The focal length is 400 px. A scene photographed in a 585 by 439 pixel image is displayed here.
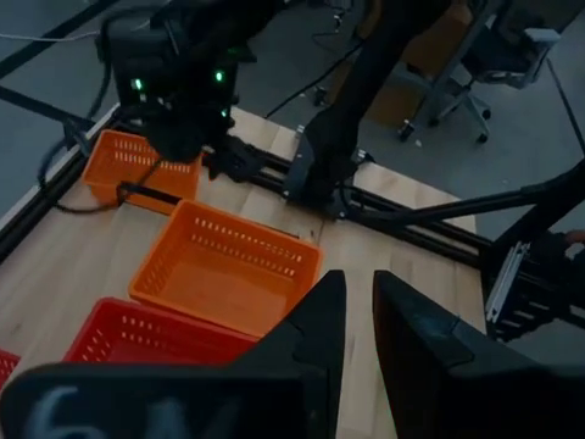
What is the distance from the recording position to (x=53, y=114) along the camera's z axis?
1.822 m

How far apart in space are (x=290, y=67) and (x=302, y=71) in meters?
0.084

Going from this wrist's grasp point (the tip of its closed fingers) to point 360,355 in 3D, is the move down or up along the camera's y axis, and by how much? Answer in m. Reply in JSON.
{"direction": "down", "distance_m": 0.184}

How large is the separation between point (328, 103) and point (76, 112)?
1.345 metres

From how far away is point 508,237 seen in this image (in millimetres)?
693

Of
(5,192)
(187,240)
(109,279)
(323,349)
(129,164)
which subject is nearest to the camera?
(323,349)

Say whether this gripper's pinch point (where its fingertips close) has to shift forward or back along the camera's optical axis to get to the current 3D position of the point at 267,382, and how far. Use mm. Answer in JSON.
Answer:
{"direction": "back", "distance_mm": 73}

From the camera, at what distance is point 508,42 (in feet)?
8.653

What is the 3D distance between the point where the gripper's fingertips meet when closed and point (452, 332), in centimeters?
4.1

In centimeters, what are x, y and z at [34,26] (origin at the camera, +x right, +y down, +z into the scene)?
(-132.7, -100.0, 216.1)

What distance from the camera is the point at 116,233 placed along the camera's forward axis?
592 mm

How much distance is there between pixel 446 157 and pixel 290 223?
2098 mm

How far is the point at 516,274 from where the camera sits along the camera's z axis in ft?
2.290

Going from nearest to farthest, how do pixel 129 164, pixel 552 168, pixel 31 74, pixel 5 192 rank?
pixel 129 164 < pixel 5 192 < pixel 31 74 < pixel 552 168

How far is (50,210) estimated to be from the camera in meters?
0.586

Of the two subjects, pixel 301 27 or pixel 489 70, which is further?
pixel 301 27

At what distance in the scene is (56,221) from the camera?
578 millimetres

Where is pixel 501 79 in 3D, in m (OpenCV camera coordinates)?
(1.418, -0.948, 2.553)

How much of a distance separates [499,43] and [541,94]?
4.641 feet

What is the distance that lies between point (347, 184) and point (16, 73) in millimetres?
1878

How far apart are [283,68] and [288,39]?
395 mm

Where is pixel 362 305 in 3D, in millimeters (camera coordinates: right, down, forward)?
(116, 141, 638)

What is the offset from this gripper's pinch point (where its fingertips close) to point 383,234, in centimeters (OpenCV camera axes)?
(15.5, 0.9, 63.7)

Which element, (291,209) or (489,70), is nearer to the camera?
(291,209)

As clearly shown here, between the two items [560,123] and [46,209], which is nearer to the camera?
[46,209]

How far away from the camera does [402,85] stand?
2346 millimetres

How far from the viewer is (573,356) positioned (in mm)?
1811
